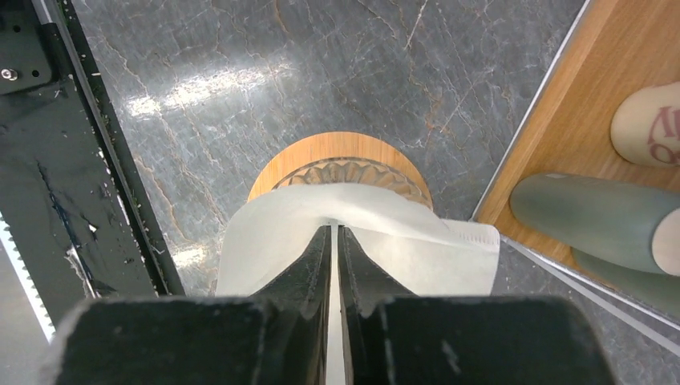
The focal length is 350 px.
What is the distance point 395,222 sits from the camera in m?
0.140

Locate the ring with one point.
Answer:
[289,160]

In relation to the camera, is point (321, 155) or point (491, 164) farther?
point (491, 164)

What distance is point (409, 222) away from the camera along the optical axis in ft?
0.463

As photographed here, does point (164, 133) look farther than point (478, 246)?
Yes

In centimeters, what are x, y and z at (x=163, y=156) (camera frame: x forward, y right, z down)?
(34.6, -17.6, -3.7)

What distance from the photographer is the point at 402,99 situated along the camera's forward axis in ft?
1.140

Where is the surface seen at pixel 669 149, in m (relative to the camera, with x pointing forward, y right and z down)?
(0.291, 0.281, -0.037)

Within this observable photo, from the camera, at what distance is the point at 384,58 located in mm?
340

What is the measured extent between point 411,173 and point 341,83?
0.547ft

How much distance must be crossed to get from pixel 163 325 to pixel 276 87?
0.332m

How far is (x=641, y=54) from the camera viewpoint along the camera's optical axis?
13.30 inches

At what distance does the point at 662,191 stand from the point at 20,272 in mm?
570

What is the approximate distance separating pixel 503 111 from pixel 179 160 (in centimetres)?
33.5

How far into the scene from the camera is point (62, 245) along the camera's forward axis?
350 mm

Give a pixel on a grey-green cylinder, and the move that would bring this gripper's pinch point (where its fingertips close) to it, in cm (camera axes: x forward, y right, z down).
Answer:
(593, 213), offset (10.2, 18.9, -0.3)

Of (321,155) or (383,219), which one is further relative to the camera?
(321,155)

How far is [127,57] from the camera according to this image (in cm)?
32.9

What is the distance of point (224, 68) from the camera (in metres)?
0.335
